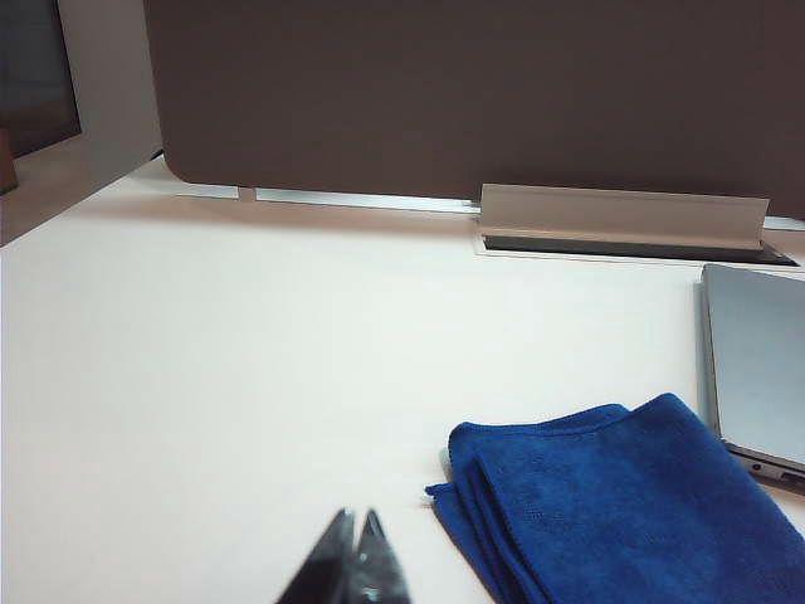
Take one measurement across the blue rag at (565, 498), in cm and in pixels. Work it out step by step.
Actual size ~ 17.3 cm
Opposite edges: (434, 498), (770, 498)
Size in pixels = 770 - 434 = 336 px
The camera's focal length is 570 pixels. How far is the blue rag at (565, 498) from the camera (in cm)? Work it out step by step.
Distance = focal length * actual size / size in pixels = 570 * 17.3 / 336 = 29.3 cm
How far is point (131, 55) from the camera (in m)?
2.102
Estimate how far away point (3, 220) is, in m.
2.434
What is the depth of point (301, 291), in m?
0.545
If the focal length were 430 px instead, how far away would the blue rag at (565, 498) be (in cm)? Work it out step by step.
Distance = focal length * actual size / size in pixels = 430 * 17.3 / 336 = 22.1 cm
